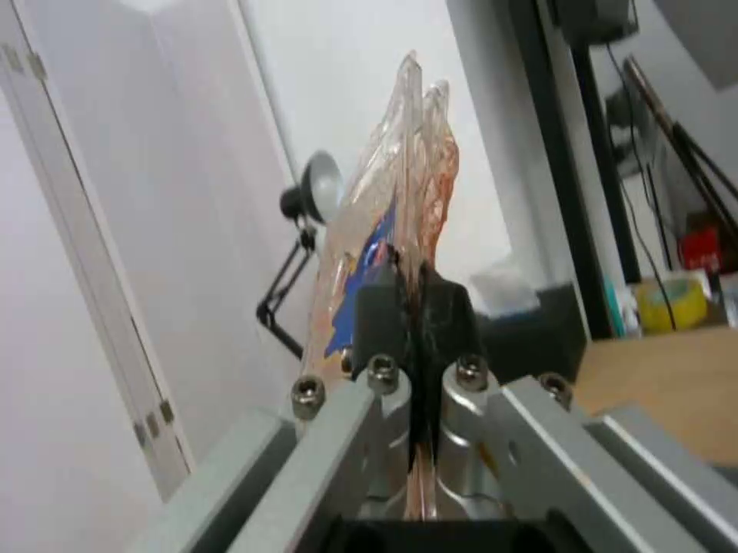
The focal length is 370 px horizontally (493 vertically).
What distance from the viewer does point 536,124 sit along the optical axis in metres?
0.894

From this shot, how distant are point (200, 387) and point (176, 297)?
192mm

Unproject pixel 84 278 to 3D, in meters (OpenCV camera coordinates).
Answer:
(-0.616, 0.002, 0.797)

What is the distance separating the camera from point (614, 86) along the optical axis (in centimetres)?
222.9

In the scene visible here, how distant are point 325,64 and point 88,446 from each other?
2.827 feet

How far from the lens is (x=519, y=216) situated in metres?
0.795

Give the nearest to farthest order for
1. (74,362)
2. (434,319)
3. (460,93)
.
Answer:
(434,319), (460,93), (74,362)

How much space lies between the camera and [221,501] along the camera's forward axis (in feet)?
0.209

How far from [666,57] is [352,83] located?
7.580ft

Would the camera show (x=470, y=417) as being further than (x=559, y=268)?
No

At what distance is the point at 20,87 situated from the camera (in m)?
0.761

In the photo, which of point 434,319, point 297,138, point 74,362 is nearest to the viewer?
point 434,319

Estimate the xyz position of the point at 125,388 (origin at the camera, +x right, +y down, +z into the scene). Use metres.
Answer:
(-0.550, 0.188, 0.834)

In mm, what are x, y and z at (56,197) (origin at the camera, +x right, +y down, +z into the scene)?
(-661, -126, 780)

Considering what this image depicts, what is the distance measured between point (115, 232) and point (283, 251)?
430mm

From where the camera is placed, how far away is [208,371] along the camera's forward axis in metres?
1.035

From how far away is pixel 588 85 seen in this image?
1115 millimetres

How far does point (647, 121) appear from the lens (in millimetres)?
2123

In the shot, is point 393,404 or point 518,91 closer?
point 393,404

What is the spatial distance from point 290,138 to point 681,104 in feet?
8.001

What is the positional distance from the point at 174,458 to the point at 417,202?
38.48 inches

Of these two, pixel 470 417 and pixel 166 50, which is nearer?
pixel 470 417

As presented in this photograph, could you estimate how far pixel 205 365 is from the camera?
103.1 centimetres
